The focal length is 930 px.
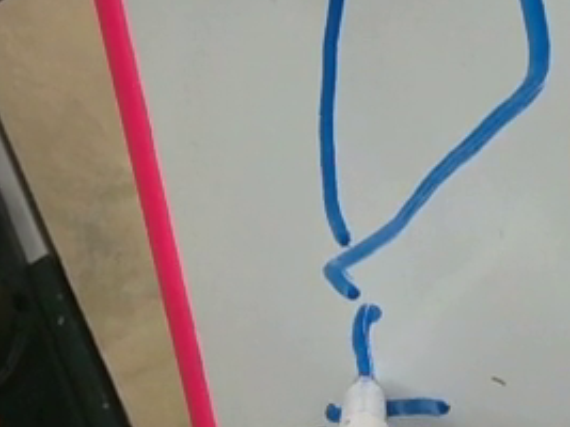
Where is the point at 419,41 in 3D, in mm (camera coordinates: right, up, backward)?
(23, 29, -161)

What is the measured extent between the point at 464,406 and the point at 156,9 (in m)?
0.094

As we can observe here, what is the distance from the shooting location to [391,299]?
17.6 centimetres

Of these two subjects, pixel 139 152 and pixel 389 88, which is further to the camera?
pixel 139 152

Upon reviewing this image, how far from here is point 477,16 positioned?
0.511ft

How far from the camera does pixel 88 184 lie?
0.456 m

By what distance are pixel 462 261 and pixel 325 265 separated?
2.7 centimetres

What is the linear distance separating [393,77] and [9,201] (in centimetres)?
34.1

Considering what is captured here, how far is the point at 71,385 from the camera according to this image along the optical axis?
1.271 feet

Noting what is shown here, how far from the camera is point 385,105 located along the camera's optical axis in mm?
166

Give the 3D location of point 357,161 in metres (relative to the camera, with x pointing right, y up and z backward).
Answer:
(0.014, 0.009, -0.171)

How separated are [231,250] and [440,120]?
0.164ft

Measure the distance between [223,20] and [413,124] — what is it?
39 millimetres

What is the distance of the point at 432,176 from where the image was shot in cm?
16.6

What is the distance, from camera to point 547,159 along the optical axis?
15.7 cm

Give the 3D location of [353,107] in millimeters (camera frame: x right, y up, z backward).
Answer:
(13, 19, -168)

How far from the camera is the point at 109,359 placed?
39.8 centimetres

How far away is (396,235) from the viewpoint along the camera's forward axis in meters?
0.172

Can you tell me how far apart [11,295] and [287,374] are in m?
0.248
